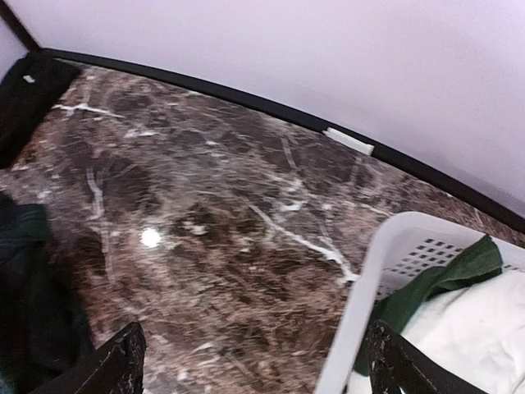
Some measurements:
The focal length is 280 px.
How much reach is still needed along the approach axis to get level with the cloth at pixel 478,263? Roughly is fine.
approximately 6 centimetres

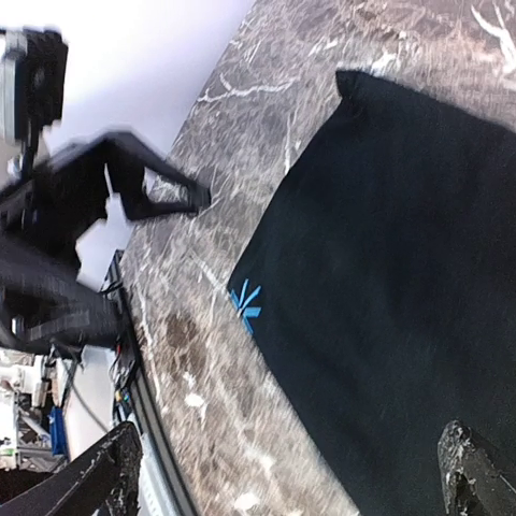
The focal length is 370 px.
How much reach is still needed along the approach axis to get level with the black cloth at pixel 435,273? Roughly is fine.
approximately 11 centimetres

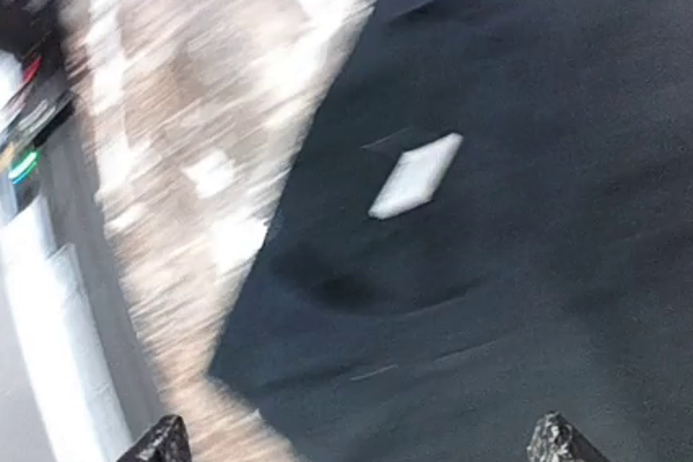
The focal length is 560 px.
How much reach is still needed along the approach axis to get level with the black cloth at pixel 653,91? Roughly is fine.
approximately 14 centimetres

